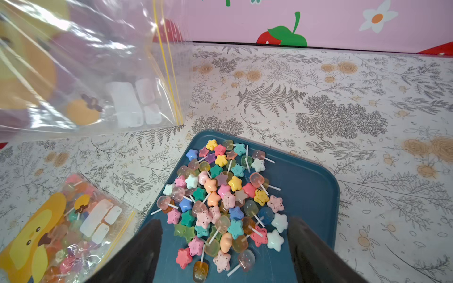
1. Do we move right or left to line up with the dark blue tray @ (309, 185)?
Right, I think.
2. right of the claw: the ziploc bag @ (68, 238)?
no
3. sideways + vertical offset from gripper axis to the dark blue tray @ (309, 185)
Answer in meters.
Move the gripper 0.138 meters right and 0.091 meters down.
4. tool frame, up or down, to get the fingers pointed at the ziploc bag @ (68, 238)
In the gripper's own frame, pointing straight at the ziploc bag @ (68, 238) requires the gripper to move down.
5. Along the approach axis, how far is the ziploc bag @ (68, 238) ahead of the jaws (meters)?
0.110 meters from the fingertips.
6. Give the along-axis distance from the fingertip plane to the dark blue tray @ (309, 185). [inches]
About 5.5 inches along the axis.
